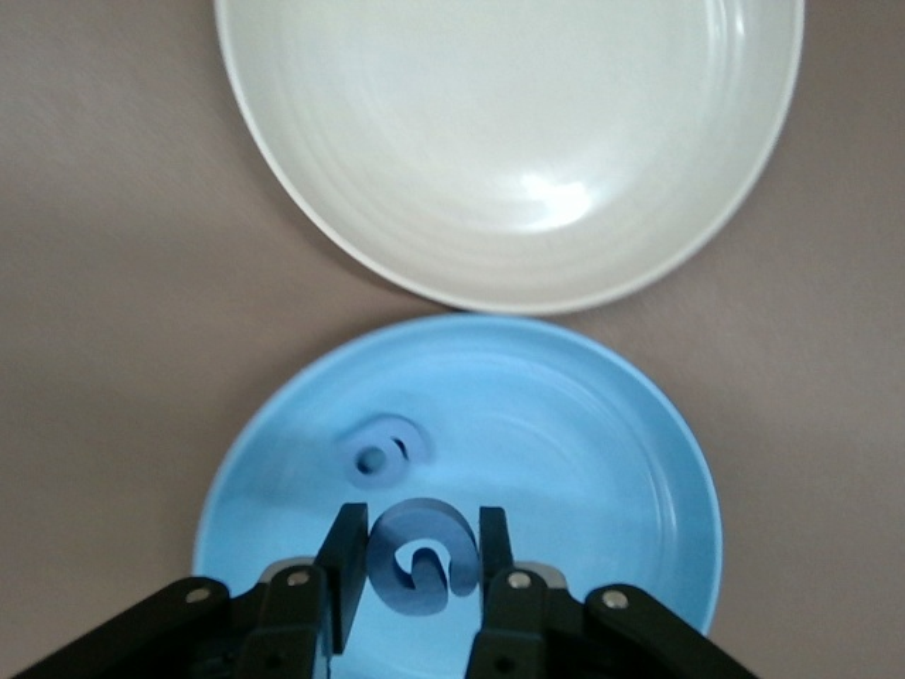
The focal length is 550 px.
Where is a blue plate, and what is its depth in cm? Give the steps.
Position in the image: (542, 425)
Edges: (233, 444), (711, 482)
Size in the image = √((711 - 233)² + (482 - 444)²) = 480 px
Physical size ≈ 17.2 cm
Depth = focal length × physical size / size in the image = 550 × 17.2 / 480 = 19.7 cm
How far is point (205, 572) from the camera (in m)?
0.19
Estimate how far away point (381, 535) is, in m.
0.14
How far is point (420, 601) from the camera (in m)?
0.15
